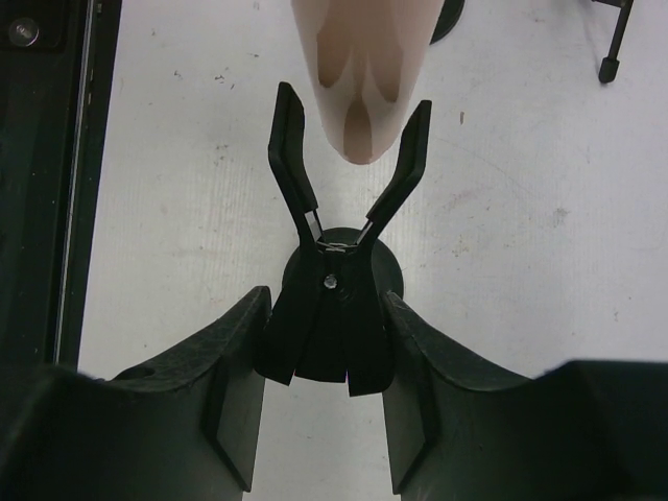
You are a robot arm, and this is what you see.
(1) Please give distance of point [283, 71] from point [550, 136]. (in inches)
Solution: I'd say 10.4 in.
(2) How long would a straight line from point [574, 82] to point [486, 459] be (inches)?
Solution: It comes to 17.2 in.
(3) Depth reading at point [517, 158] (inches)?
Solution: Estimated at 15.2 in.
